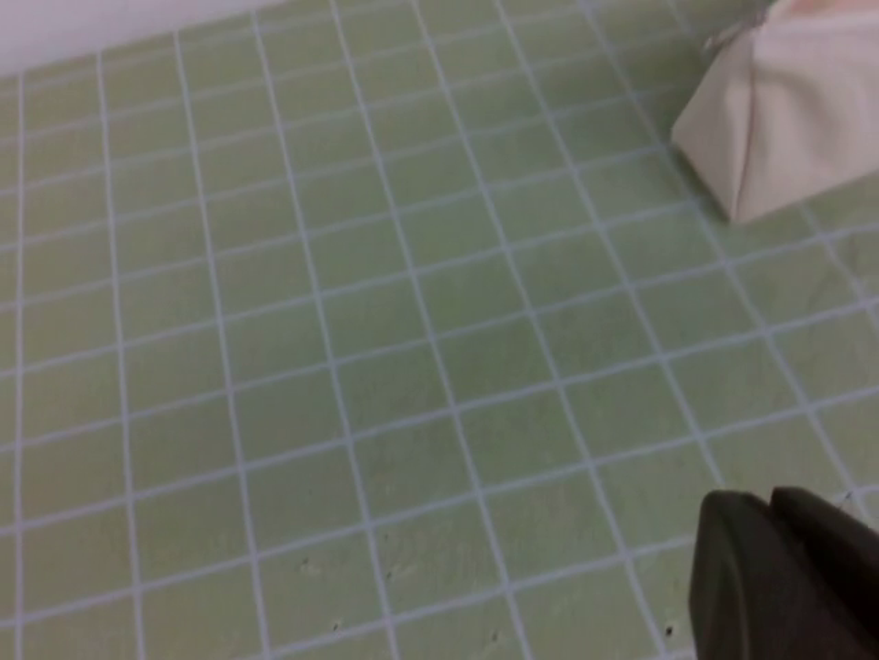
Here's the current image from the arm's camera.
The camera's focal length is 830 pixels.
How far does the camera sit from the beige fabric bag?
35.6 centimetres
